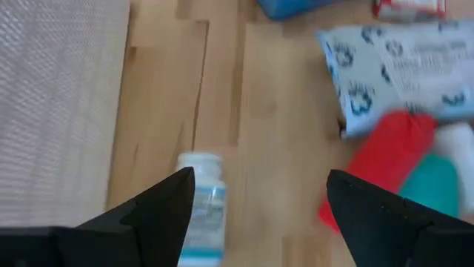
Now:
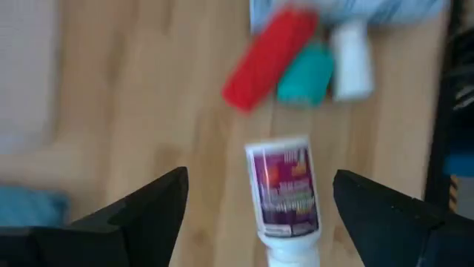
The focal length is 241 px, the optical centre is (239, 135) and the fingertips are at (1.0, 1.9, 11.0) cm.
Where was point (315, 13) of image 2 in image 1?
[426, 116]
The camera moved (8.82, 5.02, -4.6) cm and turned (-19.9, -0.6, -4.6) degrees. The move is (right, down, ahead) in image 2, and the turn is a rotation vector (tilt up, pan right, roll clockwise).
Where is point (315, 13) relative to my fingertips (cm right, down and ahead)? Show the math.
In image 1: (426, 116)
Lens distortion: small
Without the rotation = (426, 116) rotated by (19.9, 0.6, 4.6) degrees = (450, 43)
Shift in x = 450 - 315 = 135 px
Pixels from centre = 450 - 239 = 211 px
Depth = (focal length * move right - pixels from centre * move ahead) / shift = (241 * 8.82 - 211 * (-4.6)) / 135 = (2125.62 - (-970.6)) / 135 = 3096.22 / 135 = 22.9 cm
Right of the camera ≈ 7.4 cm
Down from the camera ≈ -11.7 cm
Offset = (right, down, depth) - fingertips = (7.4, -11.7, 22.9) - (1.0, 1.9, 11.0) = (6.4, -13.6, 11.9) cm
Between the fingers? no
